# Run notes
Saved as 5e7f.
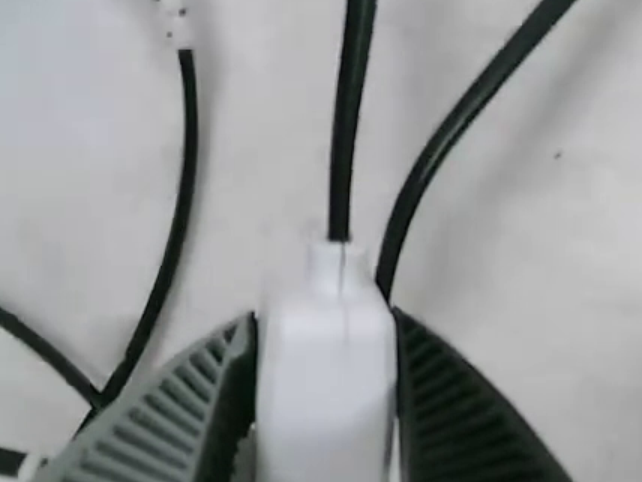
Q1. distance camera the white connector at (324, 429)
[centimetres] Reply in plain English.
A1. Measured from the camera, the white connector at (324, 429) is 10.9 cm away.

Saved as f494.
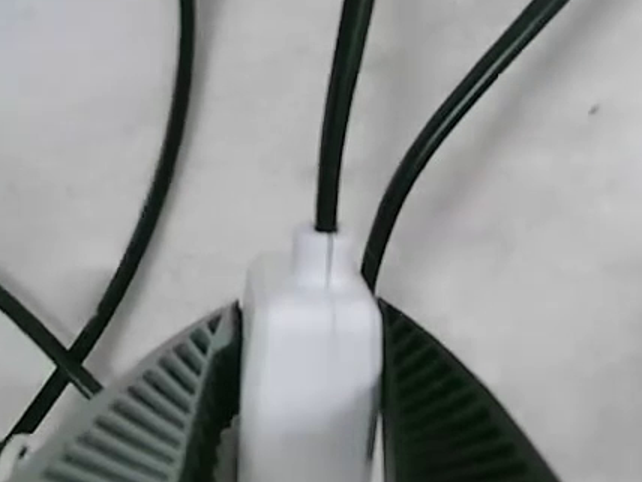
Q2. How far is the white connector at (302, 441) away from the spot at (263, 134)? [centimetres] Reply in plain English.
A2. Taking depth into account, the white connector at (302, 441) and the spot at (263, 134) are 6.0 cm apart.

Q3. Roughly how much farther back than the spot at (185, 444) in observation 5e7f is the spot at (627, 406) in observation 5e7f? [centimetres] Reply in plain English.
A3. From the viewpoint, the spot at (627, 406) in observation 5e7f is farther than the spot at (185, 444) in observation 5e7f by approximately 6.4 cm.

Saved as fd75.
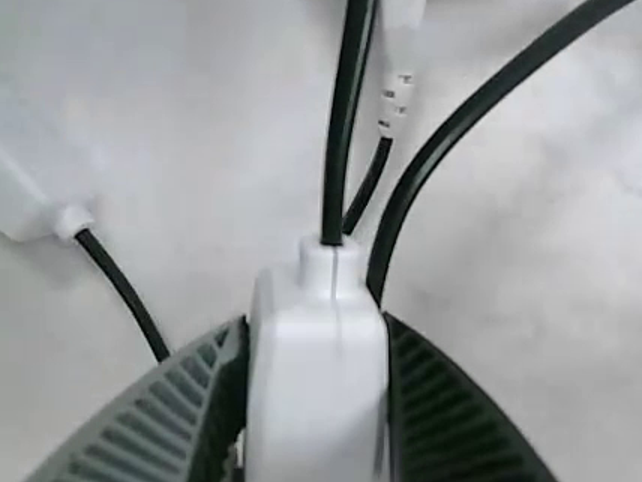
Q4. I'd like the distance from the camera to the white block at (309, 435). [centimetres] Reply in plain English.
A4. The white block at (309, 435) lies at roughly 10.8 cm from the camera.

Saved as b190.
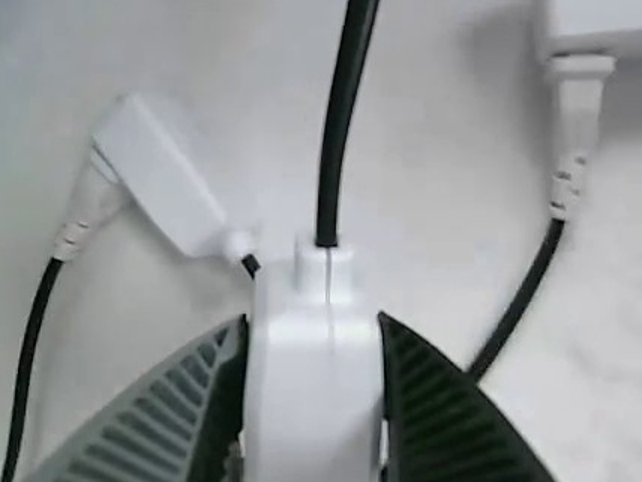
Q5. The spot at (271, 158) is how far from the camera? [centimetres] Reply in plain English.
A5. The spot at (271, 158) is at a depth of 18.6 cm.

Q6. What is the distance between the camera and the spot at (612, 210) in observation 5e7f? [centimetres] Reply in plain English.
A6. The spot at (612, 210) in observation 5e7f is at a depth of 14.4 cm.

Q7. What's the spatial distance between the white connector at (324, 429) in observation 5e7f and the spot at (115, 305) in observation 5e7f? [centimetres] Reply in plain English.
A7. The estimated distance from the spot at (115, 305) in observation 5e7f to the white connector at (324, 429) in observation 5e7f is 7.2 cm.

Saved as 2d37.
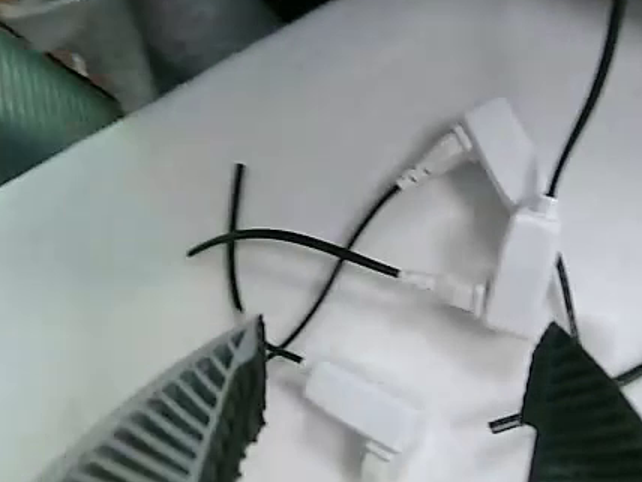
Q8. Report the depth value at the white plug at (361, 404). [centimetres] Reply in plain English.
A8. Measured from the camera, the white plug at (361, 404) is 28.6 cm away.

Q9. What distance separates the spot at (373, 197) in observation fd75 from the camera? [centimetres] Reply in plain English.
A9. The spot at (373, 197) in observation fd75 has a depth from the camera of 16.5 cm.

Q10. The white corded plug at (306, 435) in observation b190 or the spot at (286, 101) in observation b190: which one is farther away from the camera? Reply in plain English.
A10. From the camera's viewpoint, the farther of the white corded plug at (306, 435) in observation b190 and the spot at (286, 101) in observation b190 is the spot at (286, 101) in observation b190.

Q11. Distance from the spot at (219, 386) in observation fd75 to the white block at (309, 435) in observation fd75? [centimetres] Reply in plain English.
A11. The distance of the white block at (309, 435) in observation fd75 from the spot at (219, 386) in observation fd75 is about 1.6 cm.

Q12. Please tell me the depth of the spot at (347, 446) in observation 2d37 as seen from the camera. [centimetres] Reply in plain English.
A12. Measured from the camera, the spot at (347, 446) in observation 2d37 is 30.0 cm away.

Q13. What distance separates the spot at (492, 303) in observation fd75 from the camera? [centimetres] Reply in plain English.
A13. Measured from the camera, the spot at (492, 303) in observation fd75 is 16.5 cm away.

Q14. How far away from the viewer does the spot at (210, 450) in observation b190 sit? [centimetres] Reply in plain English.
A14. The distance between the lens and the spot at (210, 450) in observation b190 is 9.9 cm.

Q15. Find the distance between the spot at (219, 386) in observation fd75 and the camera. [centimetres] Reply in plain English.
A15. Seen from the camera, the spot at (219, 386) in observation fd75 lies at a depth of 11.0 cm.

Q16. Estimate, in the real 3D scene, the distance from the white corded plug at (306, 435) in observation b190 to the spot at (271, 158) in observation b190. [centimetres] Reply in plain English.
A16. Between the white corded plug at (306, 435) in observation b190 and the spot at (271, 158) in observation b190, the distance is 9.4 cm.

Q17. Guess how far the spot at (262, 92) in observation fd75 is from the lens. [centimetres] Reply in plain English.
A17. The distance between the lens and the spot at (262, 92) in observation fd75 is 16.2 cm.

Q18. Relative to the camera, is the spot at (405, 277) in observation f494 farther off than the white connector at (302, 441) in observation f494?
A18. Yes

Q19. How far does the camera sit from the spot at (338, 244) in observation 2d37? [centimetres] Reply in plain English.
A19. Seen from the camera, the spot at (338, 244) in observation 2d37 lies at a depth of 32.3 cm.

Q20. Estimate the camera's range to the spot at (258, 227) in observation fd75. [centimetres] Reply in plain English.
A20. Relative to the camera, the spot at (258, 227) in observation fd75 sits at a depth of 16.9 cm.

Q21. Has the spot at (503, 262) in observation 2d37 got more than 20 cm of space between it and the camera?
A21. Yes

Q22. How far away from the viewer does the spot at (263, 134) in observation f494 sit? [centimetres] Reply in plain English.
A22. The spot at (263, 134) in observation f494 lies at roughly 13.4 cm from the camera.

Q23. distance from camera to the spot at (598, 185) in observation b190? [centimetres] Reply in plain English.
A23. The z-distance from the camera to the spot at (598, 185) in observation b190 is 16.1 cm.

